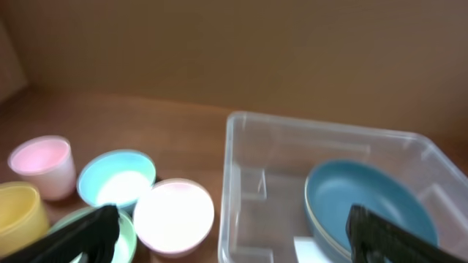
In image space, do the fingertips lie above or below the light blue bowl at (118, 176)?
below
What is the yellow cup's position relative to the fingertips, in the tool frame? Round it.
left: 10 inches, down: 6 inches and forward: 5 inches
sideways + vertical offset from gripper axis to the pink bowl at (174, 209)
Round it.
left: 4 inches and down: 9 inches
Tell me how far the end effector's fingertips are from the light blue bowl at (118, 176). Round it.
16 inches
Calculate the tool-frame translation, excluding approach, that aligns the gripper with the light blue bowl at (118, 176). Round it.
left: 9 inches and down: 8 inches
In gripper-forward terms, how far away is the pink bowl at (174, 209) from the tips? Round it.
9 inches
